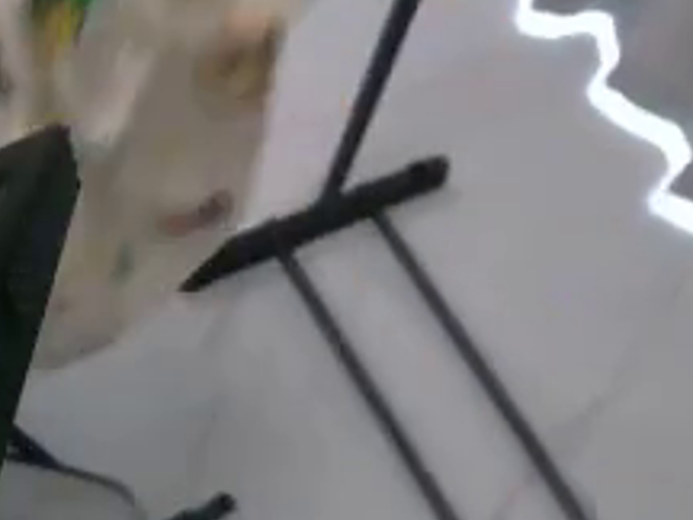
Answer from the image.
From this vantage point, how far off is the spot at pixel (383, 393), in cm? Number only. 120.9
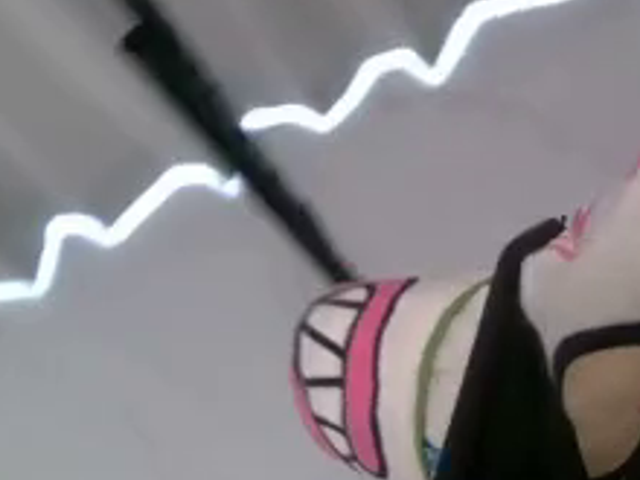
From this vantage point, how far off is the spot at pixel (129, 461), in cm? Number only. 127.4
